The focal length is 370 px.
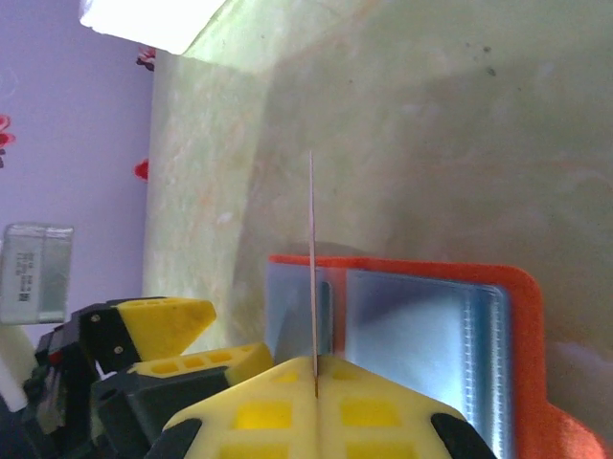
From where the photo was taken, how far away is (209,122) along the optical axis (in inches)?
12.36

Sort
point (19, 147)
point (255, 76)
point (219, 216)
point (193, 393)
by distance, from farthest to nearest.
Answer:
point (19, 147), point (219, 216), point (255, 76), point (193, 393)

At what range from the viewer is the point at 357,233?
0.16 metres

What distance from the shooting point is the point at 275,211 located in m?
0.21

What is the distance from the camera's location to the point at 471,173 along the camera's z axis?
11.3 cm

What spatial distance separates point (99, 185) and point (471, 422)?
609mm

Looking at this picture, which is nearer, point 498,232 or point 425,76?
point 498,232

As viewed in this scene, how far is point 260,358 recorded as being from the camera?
6.80 inches

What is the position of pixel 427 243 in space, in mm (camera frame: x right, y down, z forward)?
(40, 4, 126)

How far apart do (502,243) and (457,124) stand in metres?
0.04

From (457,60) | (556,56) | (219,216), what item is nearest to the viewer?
(556,56)

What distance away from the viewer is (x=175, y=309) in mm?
254

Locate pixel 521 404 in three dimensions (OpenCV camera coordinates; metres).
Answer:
(0.055, 0.045, 0.095)

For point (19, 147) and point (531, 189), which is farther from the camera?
point (19, 147)

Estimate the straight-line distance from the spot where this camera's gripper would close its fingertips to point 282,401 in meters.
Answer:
0.02

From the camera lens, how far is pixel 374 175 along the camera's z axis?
0.15 m

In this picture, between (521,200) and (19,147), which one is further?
(19,147)

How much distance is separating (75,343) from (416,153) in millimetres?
188

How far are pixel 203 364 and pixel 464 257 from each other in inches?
4.45

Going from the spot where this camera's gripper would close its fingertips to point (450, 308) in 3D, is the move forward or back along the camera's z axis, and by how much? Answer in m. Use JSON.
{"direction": "forward", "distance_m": 0.017}

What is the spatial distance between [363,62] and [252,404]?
138mm

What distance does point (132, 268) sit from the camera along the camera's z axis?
61.2 cm

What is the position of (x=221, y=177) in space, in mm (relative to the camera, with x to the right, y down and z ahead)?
(-67, -41, 287)

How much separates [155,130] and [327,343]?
433mm

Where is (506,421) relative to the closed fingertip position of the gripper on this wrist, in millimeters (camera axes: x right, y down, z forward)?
(50, 14, 4)

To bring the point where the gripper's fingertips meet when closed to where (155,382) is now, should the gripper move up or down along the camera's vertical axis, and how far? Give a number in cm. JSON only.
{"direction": "down", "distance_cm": 2.0}

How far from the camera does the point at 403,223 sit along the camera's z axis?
0.444 feet
